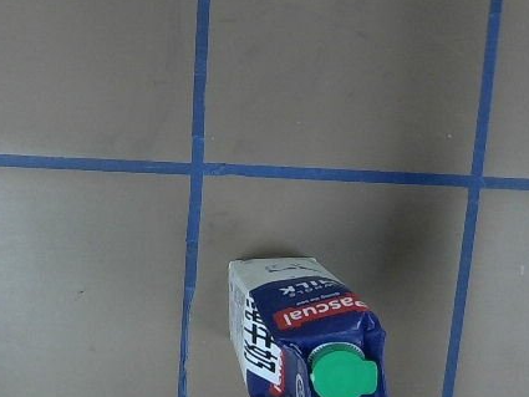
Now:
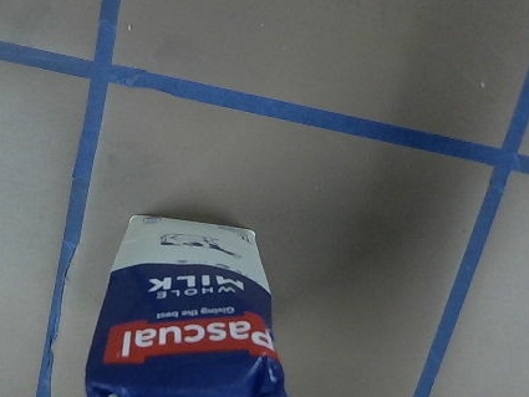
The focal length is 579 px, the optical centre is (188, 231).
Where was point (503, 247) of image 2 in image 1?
[486, 240]
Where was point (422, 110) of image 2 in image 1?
[413, 158]
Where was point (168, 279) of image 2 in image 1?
[291, 286]
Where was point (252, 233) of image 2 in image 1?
[314, 259]
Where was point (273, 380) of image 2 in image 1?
[372, 322]
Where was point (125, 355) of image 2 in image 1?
[289, 324]
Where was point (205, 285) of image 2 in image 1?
[315, 285]
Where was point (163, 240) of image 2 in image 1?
[269, 269]
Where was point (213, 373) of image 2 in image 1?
[340, 325]
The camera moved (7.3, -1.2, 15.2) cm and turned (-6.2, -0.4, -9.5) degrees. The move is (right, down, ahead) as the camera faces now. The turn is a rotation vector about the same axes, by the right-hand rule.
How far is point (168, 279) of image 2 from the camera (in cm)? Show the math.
In image 1: (291, 286)
Lens distortion: small
Without the rotation = (291, 286) rotated by (6.2, 0.4, 9.5) degrees = (289, 240)
Shift in x = 289 − 168 = 121 px
Pixels from centre = 289 − 188 = 101 px
Depth = (focal length × move right − pixels from centre × move ahead) / shift = (579 × 7.3 − 101 × 15.2) / 121 = (4226.7 − 1535.2) / 121 = 2691.5 / 121 = 22.2 cm
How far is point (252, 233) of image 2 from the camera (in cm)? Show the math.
In image 1: (314, 259)
Lens distortion: small
Without the rotation = (314, 259) rotated by (6.2, 0.4, 9.5) degrees = (317, 217)
Shift in x = 317 − 252 = 65 px
Pixels from centre = 317 − 188 = 129 px
Depth = (focal length × move right − pixels from centre × move ahead) / shift = (579 × 7.3 − 129 × 15.2) / 65 = (4226.7 − 1960.8) / 65 = 2265.9 / 65 = 34.9 cm
